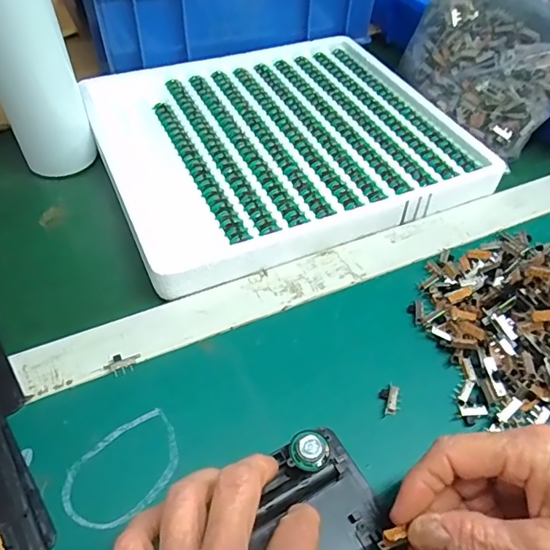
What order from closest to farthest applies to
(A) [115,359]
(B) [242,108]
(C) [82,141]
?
(A) [115,359], (C) [82,141], (B) [242,108]

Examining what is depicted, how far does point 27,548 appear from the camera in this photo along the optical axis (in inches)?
9.39

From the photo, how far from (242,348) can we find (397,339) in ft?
0.351

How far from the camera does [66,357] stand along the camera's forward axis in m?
0.324

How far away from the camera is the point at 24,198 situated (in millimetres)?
439

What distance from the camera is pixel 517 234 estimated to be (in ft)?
1.321

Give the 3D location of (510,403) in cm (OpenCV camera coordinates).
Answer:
(14.0, 7.6, 29.3)

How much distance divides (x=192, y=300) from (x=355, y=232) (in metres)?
0.145

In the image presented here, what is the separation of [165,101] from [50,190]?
14.6 centimetres

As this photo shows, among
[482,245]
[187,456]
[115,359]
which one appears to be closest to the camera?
[187,456]

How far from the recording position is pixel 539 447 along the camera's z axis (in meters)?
0.214

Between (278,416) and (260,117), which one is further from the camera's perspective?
(260,117)

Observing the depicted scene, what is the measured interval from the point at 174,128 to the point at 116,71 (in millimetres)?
126

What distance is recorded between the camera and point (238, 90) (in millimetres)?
520

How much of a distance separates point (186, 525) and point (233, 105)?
0.402m

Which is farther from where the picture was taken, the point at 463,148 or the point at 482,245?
the point at 463,148

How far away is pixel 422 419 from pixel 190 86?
402 millimetres

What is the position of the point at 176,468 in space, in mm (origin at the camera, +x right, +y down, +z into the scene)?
(-55, 109, 278)

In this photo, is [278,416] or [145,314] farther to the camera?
[145,314]

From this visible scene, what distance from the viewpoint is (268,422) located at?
0.981ft

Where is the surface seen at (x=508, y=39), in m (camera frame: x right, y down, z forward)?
(0.217, -0.219, 0.460)

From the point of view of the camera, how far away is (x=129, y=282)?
0.375m

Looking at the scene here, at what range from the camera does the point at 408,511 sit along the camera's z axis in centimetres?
23.5
